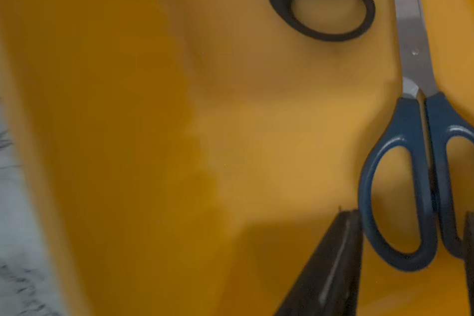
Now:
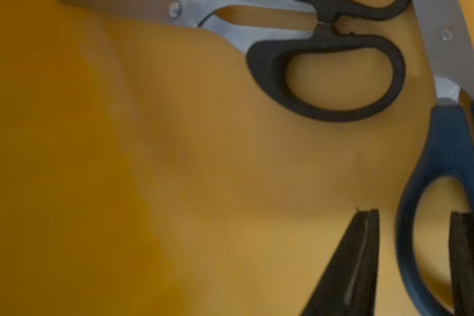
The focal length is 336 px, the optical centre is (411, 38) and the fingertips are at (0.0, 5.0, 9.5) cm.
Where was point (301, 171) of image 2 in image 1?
[295, 73]
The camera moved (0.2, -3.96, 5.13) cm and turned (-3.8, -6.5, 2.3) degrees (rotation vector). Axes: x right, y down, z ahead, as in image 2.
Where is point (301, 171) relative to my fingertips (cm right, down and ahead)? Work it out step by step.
In image 1: (295, 73)
Lens distortion: small
Without the rotation = (295, 73) rotated by (3.8, 6.5, -2.3) degrees = (338, 54)
Disparity in y = 54 - 171 = -117 px
Pixels from centre = 54 - 38 = 16 px
Depth = (focal length · move down - pixels from centre · move ahead) / disparity = (336 · (-3.96) - 16 · 5.13) / (-117) = (-1330.56 - 82.08) / (-117) = -1412.64 / (-117) = 12.1 cm
Right of the camera ≈ -4.0 cm
Down from the camera ≈ 4.5 cm
From the fingertips = (right, down, depth) - fingertips = (-4.0, 4.5, 12.1) - (0.0, 5.0, 9.5) = (-4.0, -0.5, 2.6) cm
Between the fingers? no
